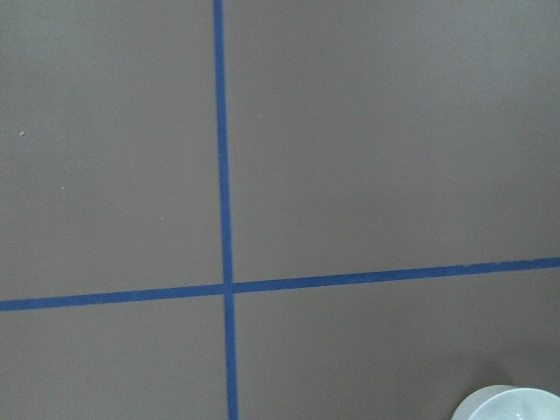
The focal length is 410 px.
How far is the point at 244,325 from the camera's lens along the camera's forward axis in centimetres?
39.8

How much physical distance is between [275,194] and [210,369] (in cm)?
18.2

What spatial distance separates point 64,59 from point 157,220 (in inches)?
7.71

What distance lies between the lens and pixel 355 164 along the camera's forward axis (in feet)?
1.354

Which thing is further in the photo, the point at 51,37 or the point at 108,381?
the point at 51,37

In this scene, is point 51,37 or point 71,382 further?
point 51,37

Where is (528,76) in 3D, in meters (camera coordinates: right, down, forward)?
(0.259, -0.141, 0.422)

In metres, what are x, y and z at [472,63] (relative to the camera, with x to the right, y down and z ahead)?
(0.200, -0.155, 0.423)

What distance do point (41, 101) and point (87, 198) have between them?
0.112 metres

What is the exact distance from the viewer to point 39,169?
0.410 m

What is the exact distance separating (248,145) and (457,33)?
249mm

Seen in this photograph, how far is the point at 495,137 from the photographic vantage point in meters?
0.416

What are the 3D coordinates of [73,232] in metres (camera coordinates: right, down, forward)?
(-0.205, 0.020, 0.405)

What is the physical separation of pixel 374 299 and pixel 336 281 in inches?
1.65

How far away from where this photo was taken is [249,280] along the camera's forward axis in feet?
1.318

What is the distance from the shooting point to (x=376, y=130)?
1.364 ft

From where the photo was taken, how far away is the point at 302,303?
0.400 metres

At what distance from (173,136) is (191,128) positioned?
1.9cm

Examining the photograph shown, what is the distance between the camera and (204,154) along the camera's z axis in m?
0.412

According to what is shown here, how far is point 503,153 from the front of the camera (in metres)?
0.415
